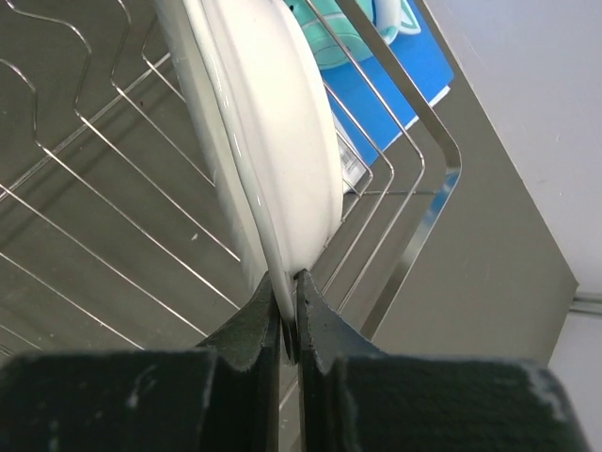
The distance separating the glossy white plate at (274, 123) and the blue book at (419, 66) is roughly 39 cm.
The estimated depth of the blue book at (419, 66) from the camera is 43 cm.
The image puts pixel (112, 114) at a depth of 26 cm.
